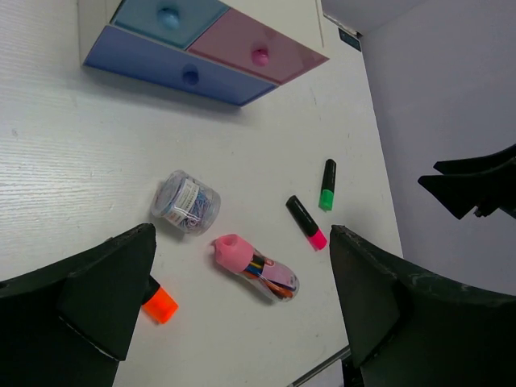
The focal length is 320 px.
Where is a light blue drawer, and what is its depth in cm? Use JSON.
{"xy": [172, 22], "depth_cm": 26.8}
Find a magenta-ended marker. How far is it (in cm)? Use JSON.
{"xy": [307, 223], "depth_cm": 52.7}
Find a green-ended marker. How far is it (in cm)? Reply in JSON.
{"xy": [330, 168], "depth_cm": 61.0}
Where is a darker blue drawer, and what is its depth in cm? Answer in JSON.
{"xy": [122, 52], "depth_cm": 31.5}
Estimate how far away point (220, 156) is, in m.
0.443
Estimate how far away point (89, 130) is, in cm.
32.8
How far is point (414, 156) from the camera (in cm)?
80.9
